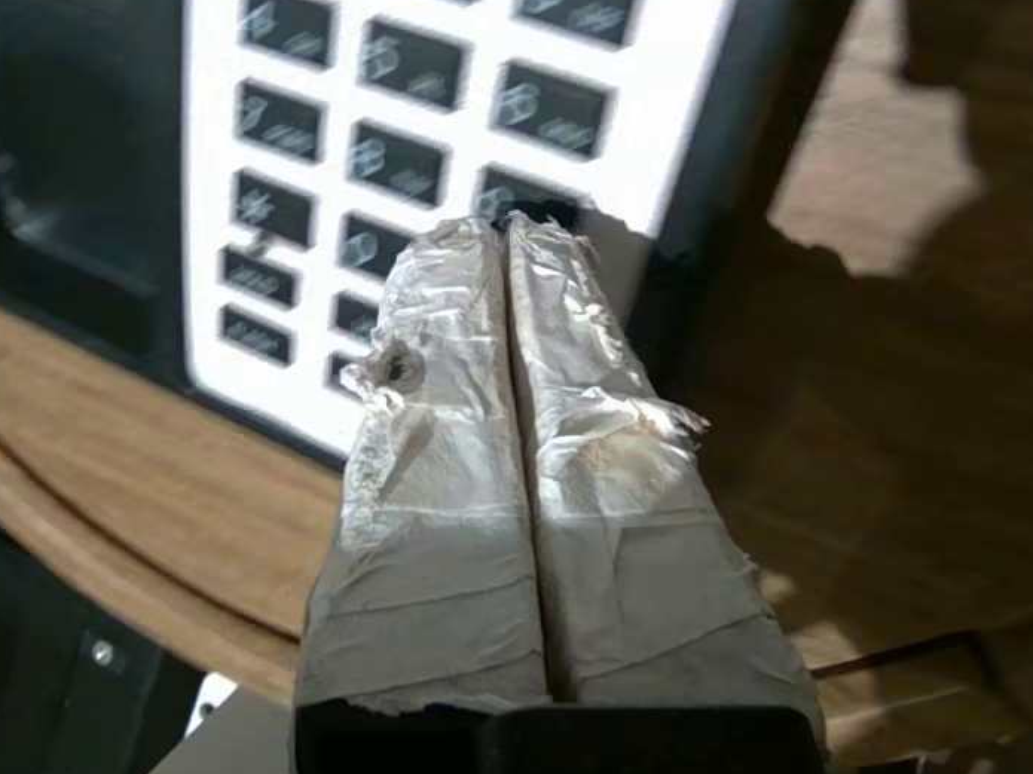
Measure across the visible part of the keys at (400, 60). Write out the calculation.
Physical size ≈ 1.5 cm
Edge pixels: (361, 48), (457, 79)
Size in pixels = √((457 − 361)² + (79 − 48)²) = 101 px
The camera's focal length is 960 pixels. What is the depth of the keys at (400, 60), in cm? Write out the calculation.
Distance = focal length × physical size ÷ size in pixels = 960 × 1.5 ÷ 101 = 14.3 cm
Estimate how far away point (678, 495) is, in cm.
8.5
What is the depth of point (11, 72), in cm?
17.7
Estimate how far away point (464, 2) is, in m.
0.125
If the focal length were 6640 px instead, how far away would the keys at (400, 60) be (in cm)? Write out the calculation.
Distance = focal length × physical size ÷ size in pixels = 6640 × 1.5 ÷ 101 = 98.6 cm
